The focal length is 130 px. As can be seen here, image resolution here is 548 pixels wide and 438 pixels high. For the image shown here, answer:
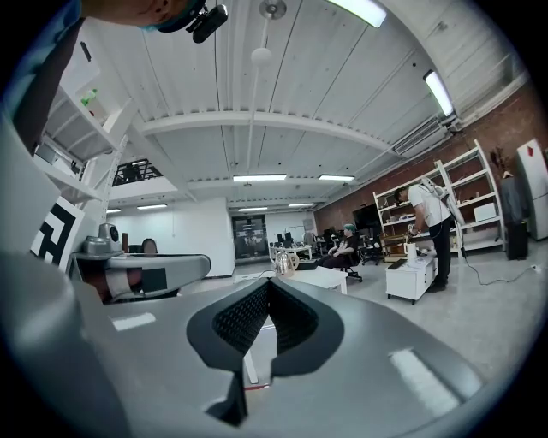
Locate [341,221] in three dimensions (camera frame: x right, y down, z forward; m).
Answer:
(3.005, 0.203, 5.295)

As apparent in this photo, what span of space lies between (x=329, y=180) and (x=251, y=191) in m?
2.695

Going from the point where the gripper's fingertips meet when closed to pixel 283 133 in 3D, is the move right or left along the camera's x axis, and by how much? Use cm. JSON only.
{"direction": "right", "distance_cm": 21.2}

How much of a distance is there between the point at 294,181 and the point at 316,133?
1.789 meters

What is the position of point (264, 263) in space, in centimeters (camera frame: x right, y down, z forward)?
(-33.6, 192.1, 507.0)

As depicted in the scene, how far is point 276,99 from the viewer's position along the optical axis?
1428 millimetres

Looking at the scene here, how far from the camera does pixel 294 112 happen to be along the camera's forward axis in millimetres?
1662

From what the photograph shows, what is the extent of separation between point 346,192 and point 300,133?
3.717 metres

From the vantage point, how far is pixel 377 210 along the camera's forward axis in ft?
11.365

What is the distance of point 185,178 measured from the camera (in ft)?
9.737

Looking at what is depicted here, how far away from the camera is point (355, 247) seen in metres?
2.298

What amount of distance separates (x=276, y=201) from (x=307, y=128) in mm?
3533

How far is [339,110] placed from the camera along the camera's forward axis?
161.0 cm

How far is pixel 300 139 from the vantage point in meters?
2.293

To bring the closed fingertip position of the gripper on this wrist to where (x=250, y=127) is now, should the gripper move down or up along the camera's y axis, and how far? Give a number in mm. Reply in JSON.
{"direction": "up", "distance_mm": 1312}

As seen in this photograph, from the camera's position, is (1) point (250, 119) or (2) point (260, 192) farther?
(2) point (260, 192)

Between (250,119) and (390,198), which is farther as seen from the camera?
(390,198)

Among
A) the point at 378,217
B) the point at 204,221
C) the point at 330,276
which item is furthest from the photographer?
the point at 204,221

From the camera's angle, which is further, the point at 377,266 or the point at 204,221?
the point at 204,221

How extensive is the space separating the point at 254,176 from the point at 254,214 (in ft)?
9.238

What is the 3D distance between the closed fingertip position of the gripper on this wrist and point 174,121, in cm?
226.3

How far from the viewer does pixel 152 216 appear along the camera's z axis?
12.329 feet

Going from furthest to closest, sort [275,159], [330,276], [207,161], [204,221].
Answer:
1. [204,221]
2. [275,159]
3. [207,161]
4. [330,276]

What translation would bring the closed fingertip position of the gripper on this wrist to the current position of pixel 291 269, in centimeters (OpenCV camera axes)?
(16.6, 39.2, 92.4)

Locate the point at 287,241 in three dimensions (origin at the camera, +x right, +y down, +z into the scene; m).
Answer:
(0.472, 0.805, 4.081)

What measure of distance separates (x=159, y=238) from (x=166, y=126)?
4026 mm

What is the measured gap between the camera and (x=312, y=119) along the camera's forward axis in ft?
5.855
